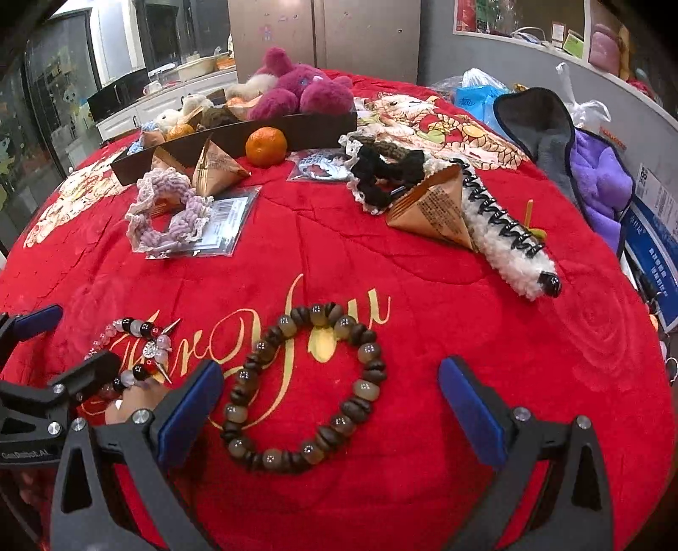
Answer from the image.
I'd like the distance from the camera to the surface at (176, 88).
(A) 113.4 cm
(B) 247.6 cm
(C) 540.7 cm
(A)
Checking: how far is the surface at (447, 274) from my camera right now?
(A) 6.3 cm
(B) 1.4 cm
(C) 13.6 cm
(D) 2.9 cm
(C)
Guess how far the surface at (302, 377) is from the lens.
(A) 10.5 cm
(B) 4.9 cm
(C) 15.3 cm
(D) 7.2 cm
(A)
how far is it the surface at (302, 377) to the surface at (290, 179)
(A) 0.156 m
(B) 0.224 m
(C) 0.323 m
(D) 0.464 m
(A)
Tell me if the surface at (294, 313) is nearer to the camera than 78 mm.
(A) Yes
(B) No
(B)
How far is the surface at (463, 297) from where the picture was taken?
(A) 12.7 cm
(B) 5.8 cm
(A)
